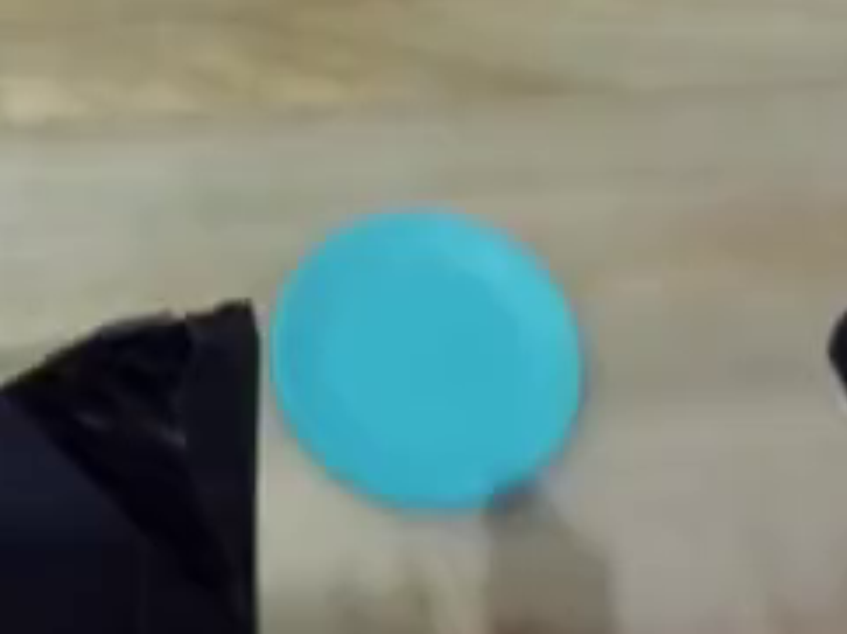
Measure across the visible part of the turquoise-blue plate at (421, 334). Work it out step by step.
Real size ≈ 11.2 cm
Opposite edges: (427, 211), (427, 506)
Apparent size = 506 − 211 = 295 px
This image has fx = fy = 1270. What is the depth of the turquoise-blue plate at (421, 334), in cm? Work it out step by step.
Depth = focal length × real size / apparent size = 1270 × 11.2 / 295 = 48.2 cm
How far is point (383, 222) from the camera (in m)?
0.49
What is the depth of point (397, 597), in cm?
44.6
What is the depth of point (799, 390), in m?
0.48
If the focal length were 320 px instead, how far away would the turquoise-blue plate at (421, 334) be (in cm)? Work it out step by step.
Depth = focal length × real size / apparent size = 320 × 11.2 / 295 = 12.1 cm
